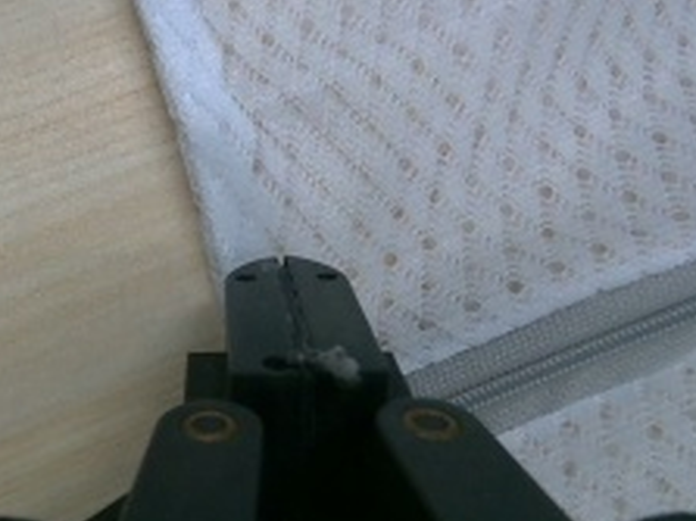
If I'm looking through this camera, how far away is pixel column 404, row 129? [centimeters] 12.6 centimeters.
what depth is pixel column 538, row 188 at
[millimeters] 135 millimeters.
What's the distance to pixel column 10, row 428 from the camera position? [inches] 3.8 inches.
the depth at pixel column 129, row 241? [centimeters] 10.4 centimeters.
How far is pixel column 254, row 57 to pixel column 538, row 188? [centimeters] 5.8 centimeters.
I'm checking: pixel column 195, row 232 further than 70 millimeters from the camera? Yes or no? Yes.
